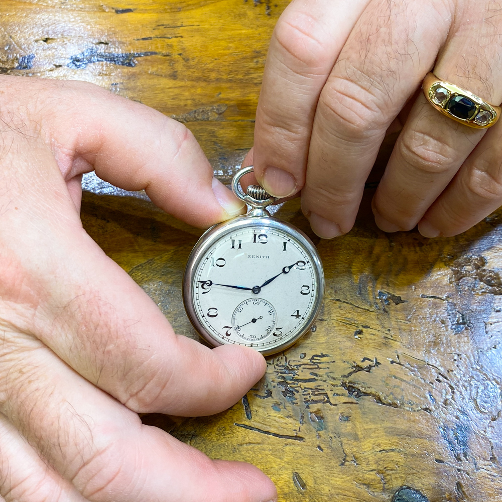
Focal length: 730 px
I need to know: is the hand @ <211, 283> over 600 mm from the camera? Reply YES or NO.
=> NO
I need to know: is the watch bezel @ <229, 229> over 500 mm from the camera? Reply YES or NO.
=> NO
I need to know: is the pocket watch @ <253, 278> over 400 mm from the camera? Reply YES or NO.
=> NO
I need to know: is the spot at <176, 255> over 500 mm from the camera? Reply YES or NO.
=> NO
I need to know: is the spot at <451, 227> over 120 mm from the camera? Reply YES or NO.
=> YES
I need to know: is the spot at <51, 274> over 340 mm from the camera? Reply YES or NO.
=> NO
